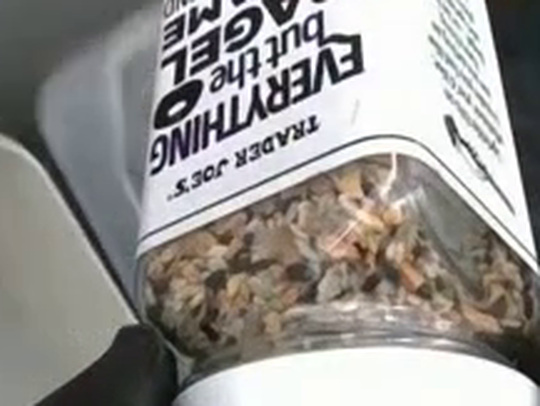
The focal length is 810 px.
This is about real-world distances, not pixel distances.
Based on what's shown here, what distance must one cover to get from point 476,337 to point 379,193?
2.0 cm

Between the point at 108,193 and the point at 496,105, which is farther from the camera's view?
the point at 108,193

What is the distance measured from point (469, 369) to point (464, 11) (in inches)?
2.48

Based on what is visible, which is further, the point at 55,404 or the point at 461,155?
the point at 461,155

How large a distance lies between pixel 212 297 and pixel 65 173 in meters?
0.231

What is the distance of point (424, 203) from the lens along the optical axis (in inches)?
3.80

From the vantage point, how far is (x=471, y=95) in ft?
0.378

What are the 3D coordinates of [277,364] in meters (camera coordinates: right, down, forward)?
(0.001, 0.017, 0.086)

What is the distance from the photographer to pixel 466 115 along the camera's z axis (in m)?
0.111

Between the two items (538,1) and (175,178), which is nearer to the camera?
(175,178)

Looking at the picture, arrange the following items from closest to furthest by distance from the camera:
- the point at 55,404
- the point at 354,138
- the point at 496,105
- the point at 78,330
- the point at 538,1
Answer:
the point at 55,404 < the point at 354,138 < the point at 496,105 < the point at 78,330 < the point at 538,1

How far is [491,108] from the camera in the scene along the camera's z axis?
0.393 ft

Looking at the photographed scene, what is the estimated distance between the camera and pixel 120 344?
9.6cm

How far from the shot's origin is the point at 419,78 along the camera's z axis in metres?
0.105

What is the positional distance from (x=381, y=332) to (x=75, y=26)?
0.266 m

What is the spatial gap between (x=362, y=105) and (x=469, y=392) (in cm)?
3.8

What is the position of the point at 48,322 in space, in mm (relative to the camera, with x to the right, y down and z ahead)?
(-82, 44, 296)

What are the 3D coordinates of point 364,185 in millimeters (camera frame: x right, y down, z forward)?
(11, -2, 97)

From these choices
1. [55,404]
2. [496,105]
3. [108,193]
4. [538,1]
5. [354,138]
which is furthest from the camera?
[538,1]

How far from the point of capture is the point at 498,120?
4.70 inches

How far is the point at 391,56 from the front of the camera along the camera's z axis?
0.346 feet

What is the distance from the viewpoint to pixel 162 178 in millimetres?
119
